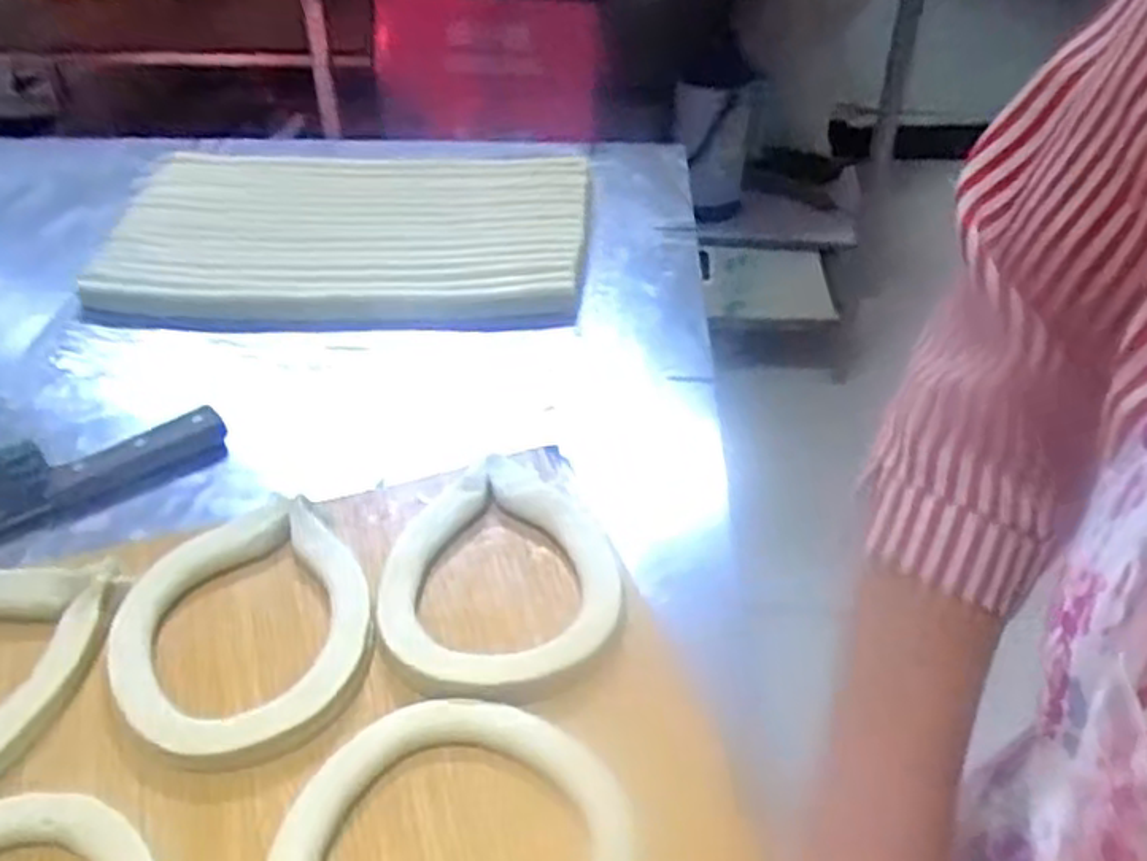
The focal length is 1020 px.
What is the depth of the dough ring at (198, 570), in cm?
56.7
